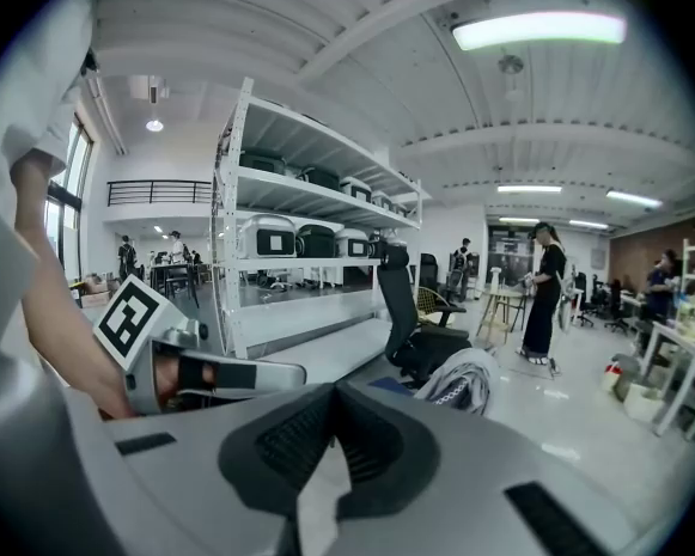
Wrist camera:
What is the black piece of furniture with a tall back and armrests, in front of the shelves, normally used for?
Sitting on
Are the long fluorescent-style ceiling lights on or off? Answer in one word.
On
Need the farther of the spot at pixel (309, 279) and the spot at pixel (430, 145) from the camera.
The spot at pixel (309, 279).
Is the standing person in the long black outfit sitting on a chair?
No, that person is standing on the floor.
Need depth of the clothing at pixel (461, 378) from the camera.
About 0.29 meters.
